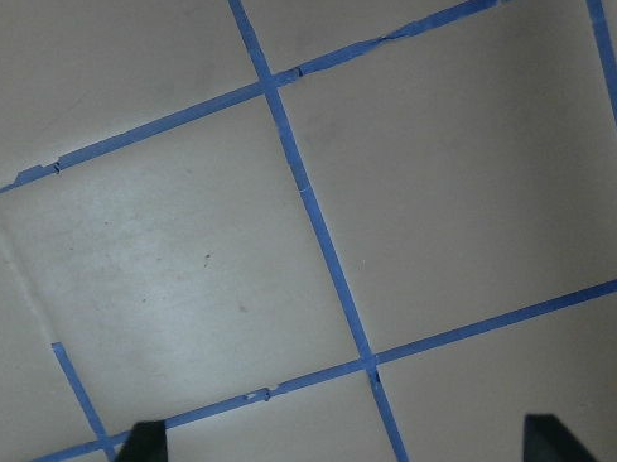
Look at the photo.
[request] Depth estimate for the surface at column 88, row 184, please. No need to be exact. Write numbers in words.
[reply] forty-six centimetres
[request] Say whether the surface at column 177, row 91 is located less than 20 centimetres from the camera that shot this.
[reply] nope
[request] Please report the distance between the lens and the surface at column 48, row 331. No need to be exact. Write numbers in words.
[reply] forty-nine centimetres
